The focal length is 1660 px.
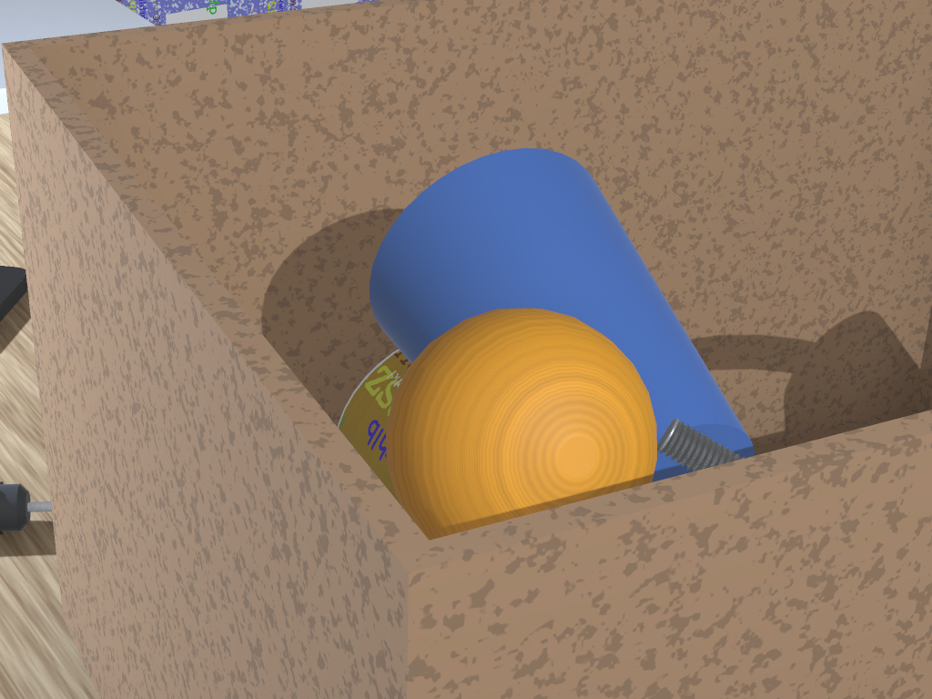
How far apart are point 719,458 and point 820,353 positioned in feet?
1.08

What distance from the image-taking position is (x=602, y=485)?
0.39 metres

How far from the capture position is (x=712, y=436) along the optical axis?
44.9 centimetres

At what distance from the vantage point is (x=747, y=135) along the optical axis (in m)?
0.65

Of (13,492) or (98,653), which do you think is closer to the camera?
(98,653)

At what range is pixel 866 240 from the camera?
27.79 inches

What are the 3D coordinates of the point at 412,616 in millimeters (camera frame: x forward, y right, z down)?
(281, -9, 45)

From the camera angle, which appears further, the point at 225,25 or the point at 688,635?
the point at 225,25

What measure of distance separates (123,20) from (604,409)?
182.7cm

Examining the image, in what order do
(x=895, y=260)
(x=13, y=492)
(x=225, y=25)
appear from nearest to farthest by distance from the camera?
(x=225, y=25) < (x=13, y=492) < (x=895, y=260)

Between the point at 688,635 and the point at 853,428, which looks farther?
the point at 853,428

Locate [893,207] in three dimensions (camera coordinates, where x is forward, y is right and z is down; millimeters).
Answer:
(705, 181, -60)

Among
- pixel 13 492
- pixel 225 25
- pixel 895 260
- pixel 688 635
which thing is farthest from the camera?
pixel 895 260

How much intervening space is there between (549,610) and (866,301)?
461 millimetres

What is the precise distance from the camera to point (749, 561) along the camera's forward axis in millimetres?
314

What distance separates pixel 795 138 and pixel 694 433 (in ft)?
0.93

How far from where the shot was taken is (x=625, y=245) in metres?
0.50

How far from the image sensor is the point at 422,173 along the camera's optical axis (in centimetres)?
59.2

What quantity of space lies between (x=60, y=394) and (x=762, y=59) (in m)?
0.29

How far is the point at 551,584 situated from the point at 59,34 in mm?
1881

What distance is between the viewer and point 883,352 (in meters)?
0.74

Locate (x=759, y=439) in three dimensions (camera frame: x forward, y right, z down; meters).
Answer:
(0.730, 0.129, 0.039)

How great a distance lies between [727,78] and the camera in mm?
634
